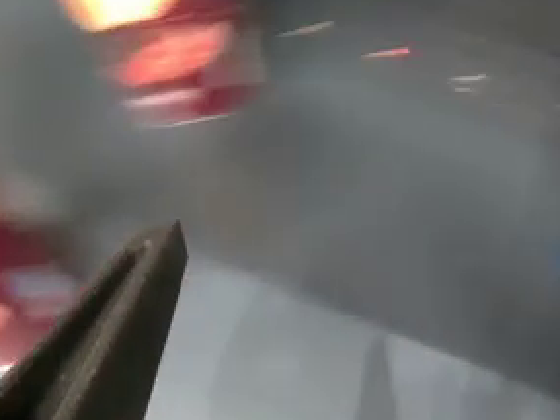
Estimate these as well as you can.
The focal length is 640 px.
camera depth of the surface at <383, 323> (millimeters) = 326
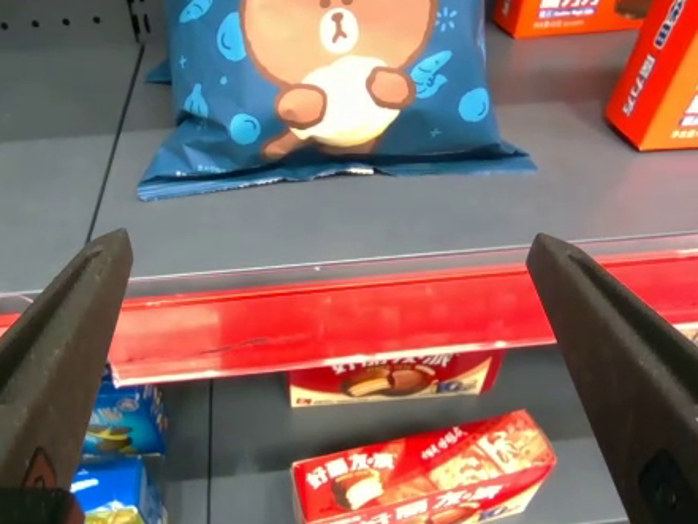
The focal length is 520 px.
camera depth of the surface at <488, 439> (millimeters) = 534
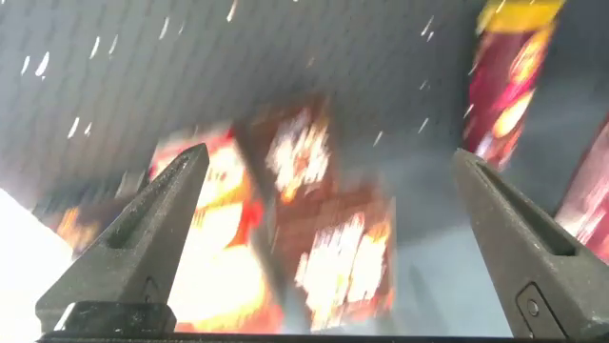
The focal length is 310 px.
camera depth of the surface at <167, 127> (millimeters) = 390
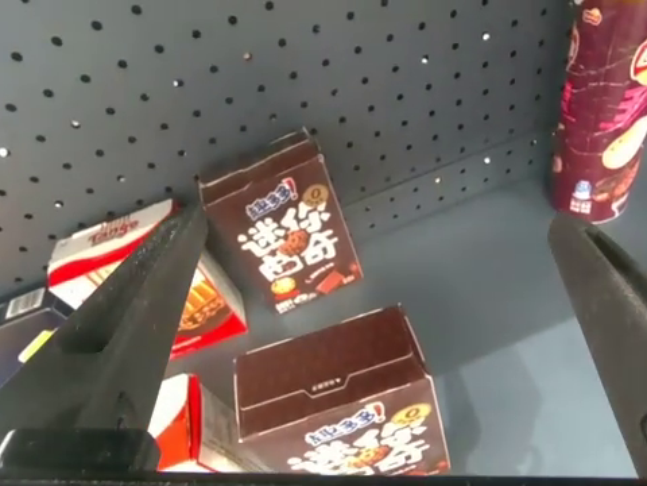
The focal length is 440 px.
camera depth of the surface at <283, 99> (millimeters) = 333
